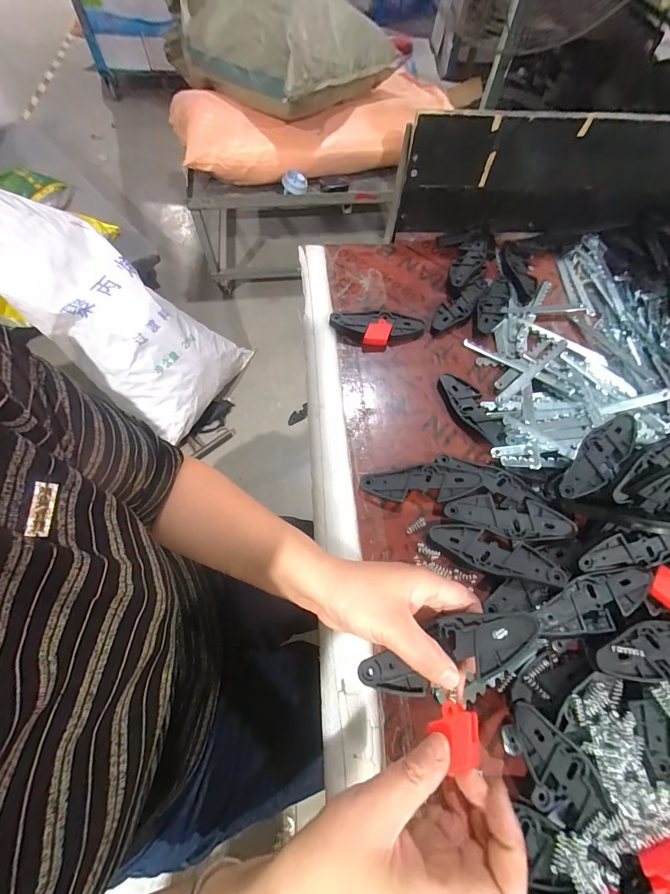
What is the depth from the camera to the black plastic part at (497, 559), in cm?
35.2
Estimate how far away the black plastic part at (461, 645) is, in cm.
24.9
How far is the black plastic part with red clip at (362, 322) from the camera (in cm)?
47.3
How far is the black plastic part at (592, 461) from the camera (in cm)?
37.3
